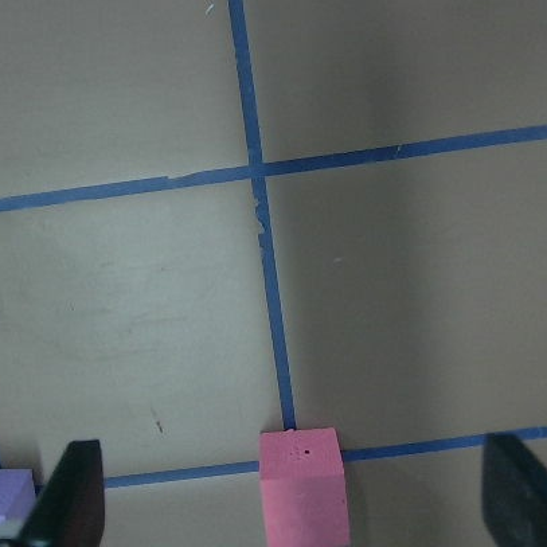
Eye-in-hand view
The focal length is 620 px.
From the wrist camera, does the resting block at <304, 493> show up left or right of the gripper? Right.
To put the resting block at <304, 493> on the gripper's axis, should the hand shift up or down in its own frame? Down.
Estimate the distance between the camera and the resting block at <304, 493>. ~44.3 cm.
